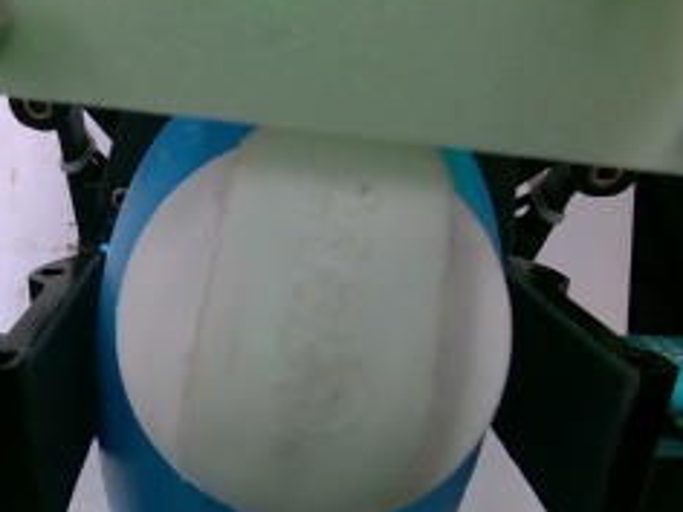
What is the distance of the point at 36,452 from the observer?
72 mm

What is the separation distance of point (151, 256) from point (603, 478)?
0.205ft

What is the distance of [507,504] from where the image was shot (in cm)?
27.5

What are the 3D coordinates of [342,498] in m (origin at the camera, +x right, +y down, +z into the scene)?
(0.000, 0.027, 0.069)

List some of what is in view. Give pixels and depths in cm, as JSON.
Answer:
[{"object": "white cap", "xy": [302, 357], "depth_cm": 6.6}]

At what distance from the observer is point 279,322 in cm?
6.5

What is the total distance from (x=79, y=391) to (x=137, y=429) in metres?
0.011

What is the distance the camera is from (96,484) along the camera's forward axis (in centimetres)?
25.6

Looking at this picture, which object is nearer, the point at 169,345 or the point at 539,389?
the point at 169,345

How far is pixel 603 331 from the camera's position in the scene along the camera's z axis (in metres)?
0.091

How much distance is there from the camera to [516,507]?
276 mm

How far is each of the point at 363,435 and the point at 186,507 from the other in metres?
0.030

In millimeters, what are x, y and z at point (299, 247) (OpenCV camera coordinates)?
(-5, -1, 66)

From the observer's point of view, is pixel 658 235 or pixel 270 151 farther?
pixel 658 235

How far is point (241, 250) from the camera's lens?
66 millimetres

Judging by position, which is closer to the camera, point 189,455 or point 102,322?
point 189,455

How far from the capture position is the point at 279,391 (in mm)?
65
